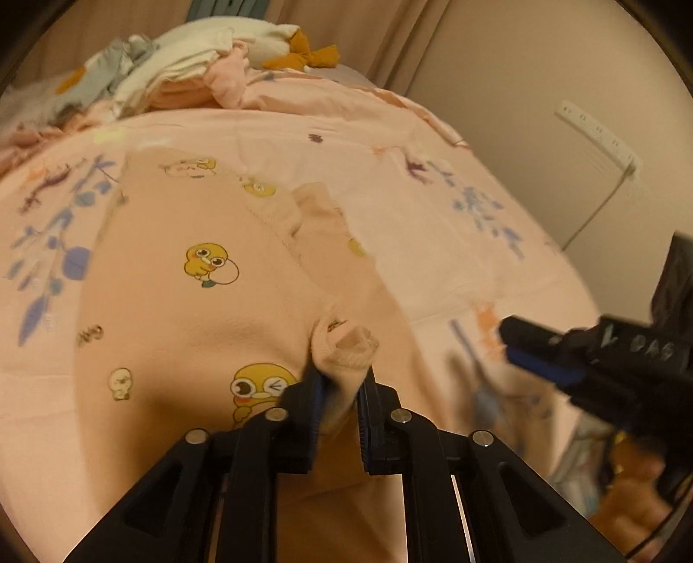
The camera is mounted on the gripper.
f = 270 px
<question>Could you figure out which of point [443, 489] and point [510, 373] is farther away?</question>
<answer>point [510, 373]</answer>
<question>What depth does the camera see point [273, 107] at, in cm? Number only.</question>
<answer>40.0</answer>
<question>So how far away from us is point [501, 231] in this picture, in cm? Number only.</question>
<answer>39.5</answer>
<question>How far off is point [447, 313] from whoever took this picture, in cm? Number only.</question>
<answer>21.0</answer>
